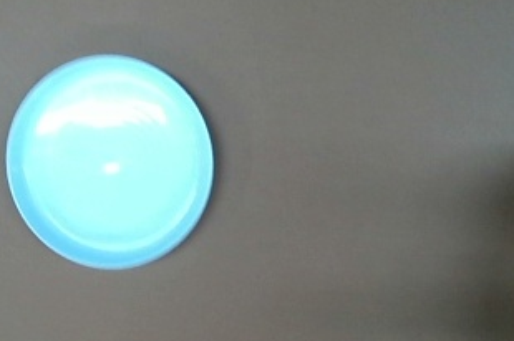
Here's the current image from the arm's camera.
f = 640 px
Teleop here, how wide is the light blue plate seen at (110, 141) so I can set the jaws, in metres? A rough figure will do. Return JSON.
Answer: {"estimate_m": 0.18}
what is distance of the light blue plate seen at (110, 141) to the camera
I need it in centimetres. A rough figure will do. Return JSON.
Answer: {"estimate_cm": 57}
